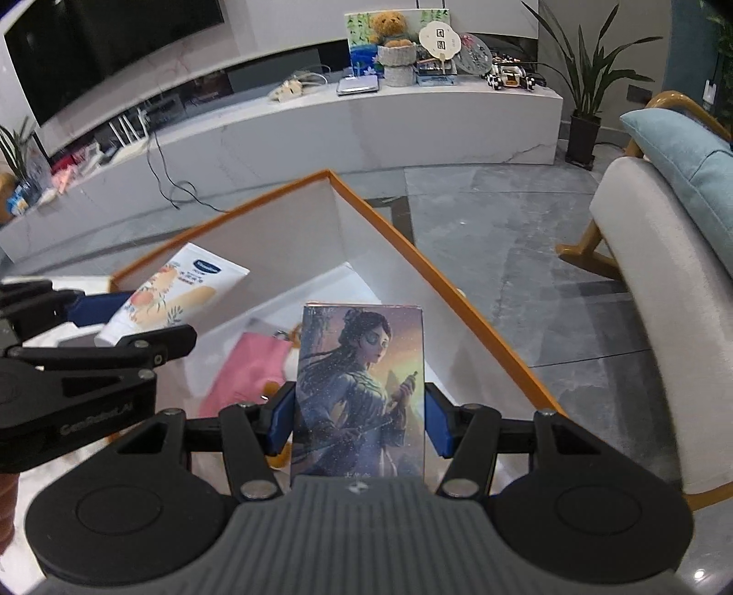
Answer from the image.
Along the viewing direction, how far away is the long white TV bench at pixel column 321, row 133?
=> 1073 mm from the camera.
Compute the depth of the small illustrated card box at pixel column 362, row 389 in camera coordinates.
=> 124 mm.
Estimate how far from the lens the potted plant at pixel column 584, row 92 is.
=> The depth is 884 mm.
Could you figure out which of the spot at column 384, row 137 and the spot at column 530, row 346 is farther away?
=> The spot at column 384, row 137 is further.
How much extra depth does the spot at column 435, row 208 have over the spot at column 368, row 390?
=> It's 884 mm deeper.
Camera-to-spot at column 314, row 24 range?
=> Roughly 925 mm from the viewpoint.
Which one is more in the foreground, the spot at column 66, row 316 or the spot at column 513, row 128?
=> The spot at column 66, row 316 is closest.
what's the real distance the spot at column 384, row 137 to the spot at column 530, row 346
=> The distance is about 840 mm.
